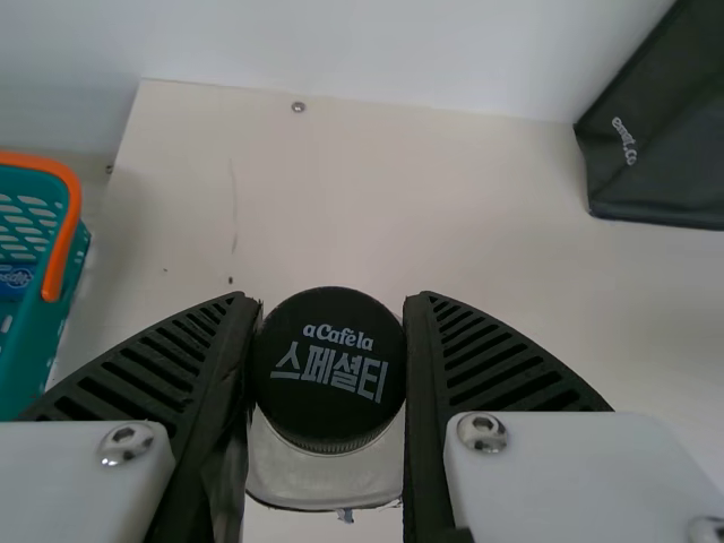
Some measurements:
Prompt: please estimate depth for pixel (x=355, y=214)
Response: Pixel (x=355, y=214) is at a depth of 17 inches.

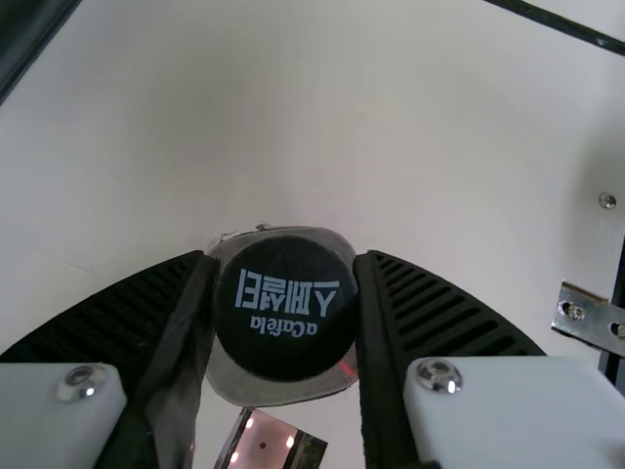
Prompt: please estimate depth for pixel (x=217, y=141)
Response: Pixel (x=217, y=141) is at a depth of 11 inches.

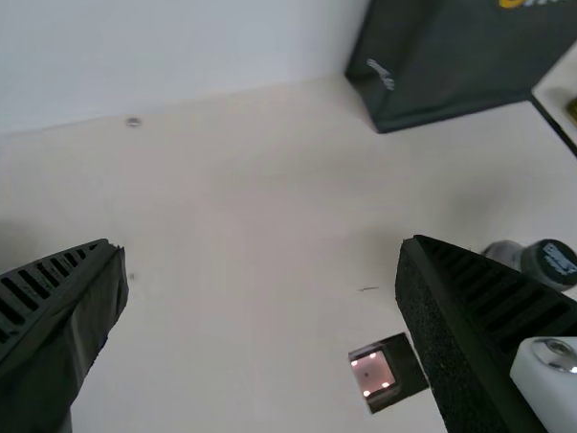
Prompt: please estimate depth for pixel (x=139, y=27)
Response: Pixel (x=139, y=27) is at a depth of 16 inches.

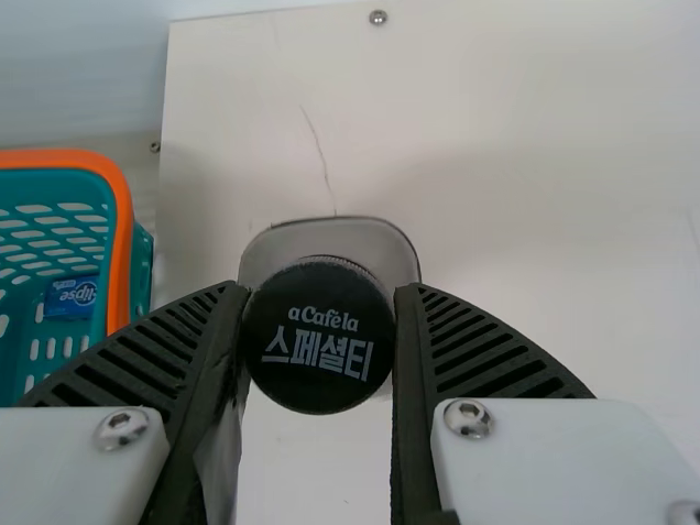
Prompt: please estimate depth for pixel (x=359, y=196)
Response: Pixel (x=359, y=196) is at a depth of 12 inches.

